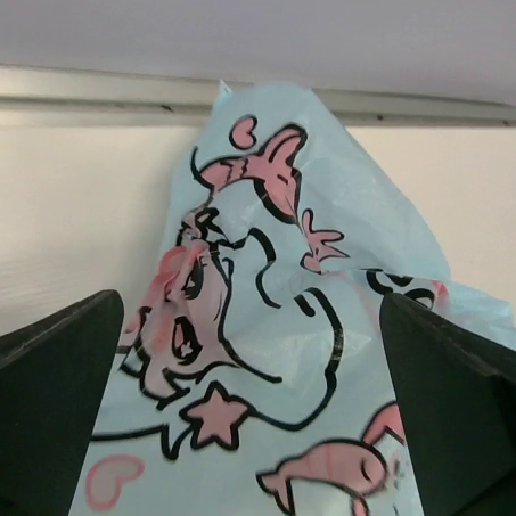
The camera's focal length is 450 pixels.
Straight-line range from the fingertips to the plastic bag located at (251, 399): 2 inches.
